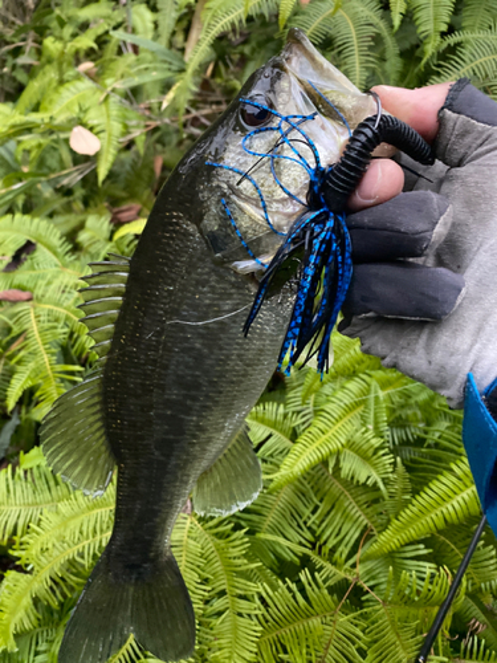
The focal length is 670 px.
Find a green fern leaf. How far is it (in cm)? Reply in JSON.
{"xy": [432, 509], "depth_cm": 43.8}
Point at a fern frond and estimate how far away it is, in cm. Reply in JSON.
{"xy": [329, 428], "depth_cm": 48.4}
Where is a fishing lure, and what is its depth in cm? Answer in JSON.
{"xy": [320, 222], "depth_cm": 28.2}
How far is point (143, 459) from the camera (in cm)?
36.3
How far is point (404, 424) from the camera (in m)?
0.541
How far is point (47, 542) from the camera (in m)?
0.501
